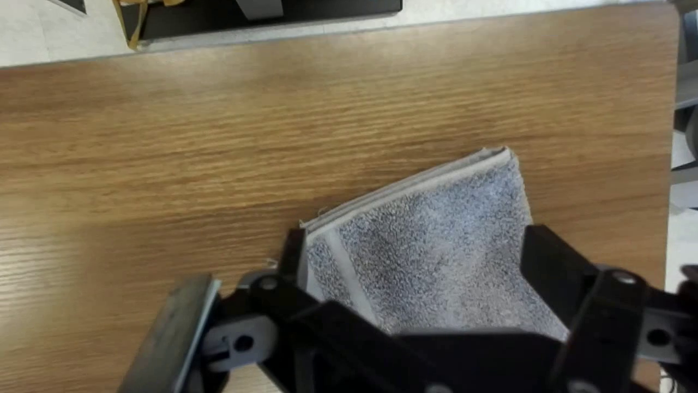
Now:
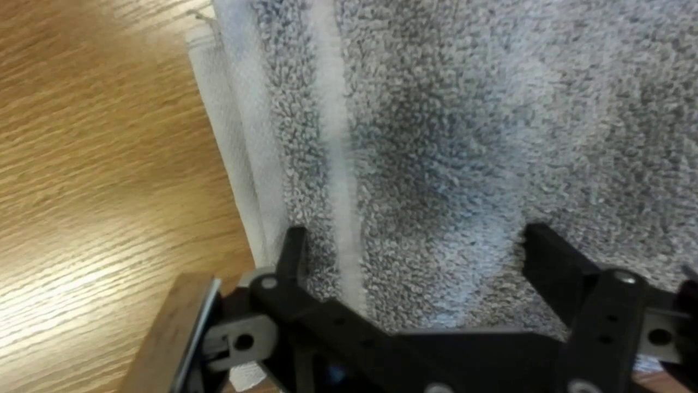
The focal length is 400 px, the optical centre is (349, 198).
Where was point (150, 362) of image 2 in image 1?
on the gripper
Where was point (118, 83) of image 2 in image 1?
[87, 302]
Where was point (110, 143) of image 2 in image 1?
[71, 329]
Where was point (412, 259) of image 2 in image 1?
out of view
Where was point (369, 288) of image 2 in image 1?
out of view
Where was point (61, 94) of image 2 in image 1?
[52, 300]
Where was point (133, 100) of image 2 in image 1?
[93, 311]
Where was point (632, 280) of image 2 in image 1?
on the gripper
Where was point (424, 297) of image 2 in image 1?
out of view
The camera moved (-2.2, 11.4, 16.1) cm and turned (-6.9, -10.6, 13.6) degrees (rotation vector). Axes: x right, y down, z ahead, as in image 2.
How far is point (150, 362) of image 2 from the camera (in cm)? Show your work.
Match in image 1: it moves with the camera, so can't triangulate
Depth ≈ 8.3 cm
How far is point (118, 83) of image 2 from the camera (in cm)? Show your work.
Match in image 1: (87, 302)
Lens distortion: small
Corrected for the turn = (87, 302) rotated by (6.9, 10.6, -13.6) degrees = (209, 289)
Disparity in y = 289 - 83 = 206 px
Pixels from centre = 289 - 198 = 91 px
Depth = (focal length * move down - pixels from centre * move ahead) / disparity = (400 * 11.4 - 91 * 16.1) / 206 = (4560 - 1465.1) / 206 = 3094.9 / 206 = 15.0 cm
